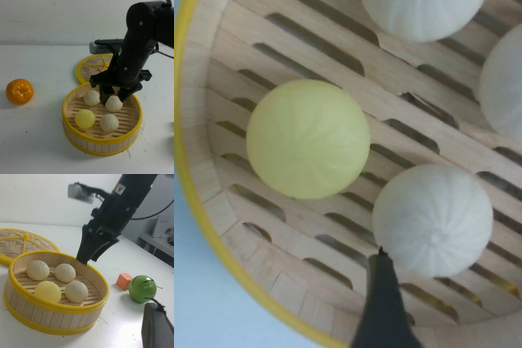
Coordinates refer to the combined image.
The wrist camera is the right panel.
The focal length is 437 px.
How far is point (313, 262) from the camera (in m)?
0.233
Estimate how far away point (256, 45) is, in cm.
20.9
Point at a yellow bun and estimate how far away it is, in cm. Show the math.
Location: (307, 138)
Edges: (248, 122), (368, 156)
Apparent size = √((368 − 248)² + (156 − 122)²) = 125 px
True size ≈ 5.5 cm
Depth = focal length × true size / apparent size = 437 × 5.5 / 125 = 19.2 cm
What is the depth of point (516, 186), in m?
0.202
